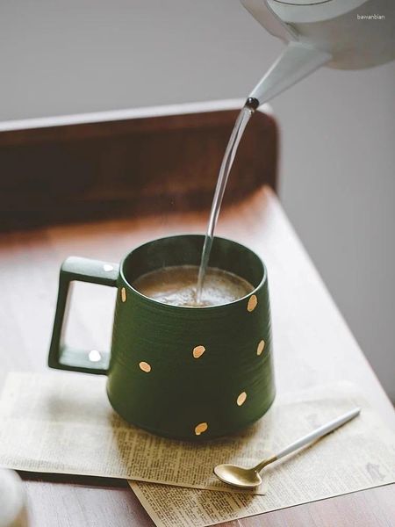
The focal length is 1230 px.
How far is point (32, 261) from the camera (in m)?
0.858
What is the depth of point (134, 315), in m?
0.659
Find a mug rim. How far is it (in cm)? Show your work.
Position in the image: (191, 306)
Opposite edges: (119, 273), (267, 277)
Size in the image = sqrt((267 - 119)^2 + (277 - 273)^2) = 148 px
Real size ≈ 7.8 cm
Distance = focal length * real size / size in the image = 1230 * 7.8 / 148 = 64.8 cm
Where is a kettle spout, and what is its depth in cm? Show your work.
Position in the image: (287, 71)
Opposite edges: (246, 104), (319, 49)
Size in the image = sqrt((319 - 246)^2 + (104 - 49)^2) = 91 px
Real size ≈ 5.0 cm
Distance = focal length * real size / size in the image = 1230 * 5.0 / 91 = 67.6 cm
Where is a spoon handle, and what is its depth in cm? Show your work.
Position in the image: (312, 436)
Opposite edges: (254, 468), (360, 409)
Size in the image = sqrt((360 - 254)^2 + (468 - 409)^2) = 121 px
Real size ≈ 6.8 cm
Distance = focal length * real size / size in the image = 1230 * 6.8 / 121 = 69.1 cm
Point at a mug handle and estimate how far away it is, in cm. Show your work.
Position in the image: (57, 344)
Opposite edges: (72, 371), (86, 258)
Size in the image = sqrt((86 - 72)^2 + (371 - 258)^2) = 114 px
Real size ≈ 6.4 cm
Distance = focal length * real size / size in the image = 1230 * 6.4 / 114 = 69.1 cm
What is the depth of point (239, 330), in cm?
65.4
